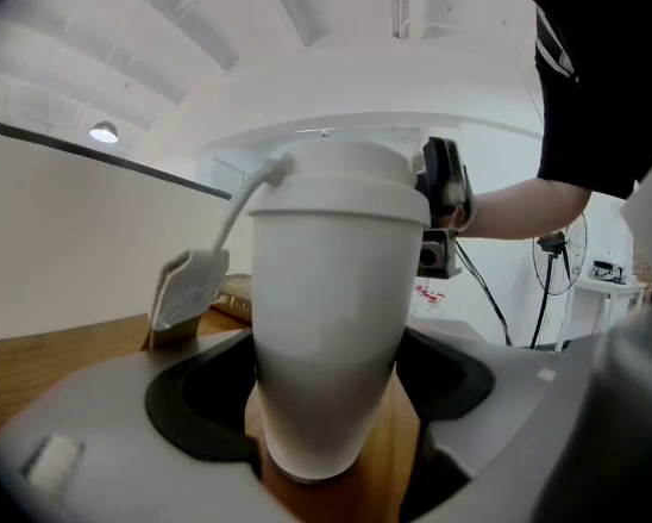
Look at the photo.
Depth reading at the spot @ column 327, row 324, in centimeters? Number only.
5.4
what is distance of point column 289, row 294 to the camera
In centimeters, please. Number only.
5.5
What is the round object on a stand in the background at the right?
It is a fan.
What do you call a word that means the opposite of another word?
An antonym
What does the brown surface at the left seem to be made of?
It seems to be made of wood.
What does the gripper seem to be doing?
Grasping a cup
